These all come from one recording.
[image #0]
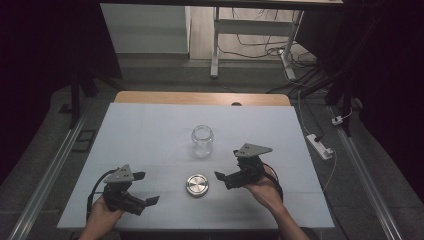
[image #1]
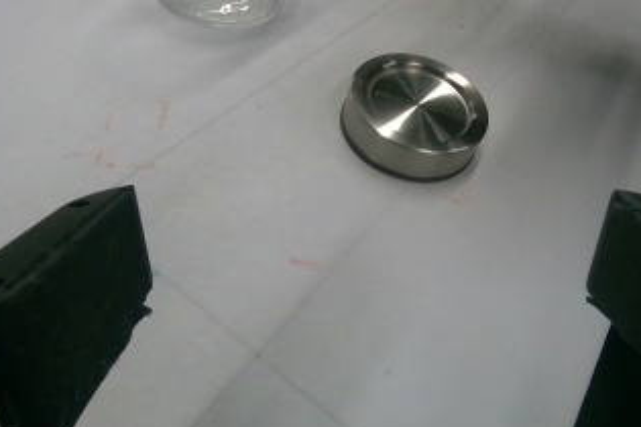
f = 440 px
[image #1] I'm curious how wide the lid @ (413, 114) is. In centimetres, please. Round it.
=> 7 centimeters
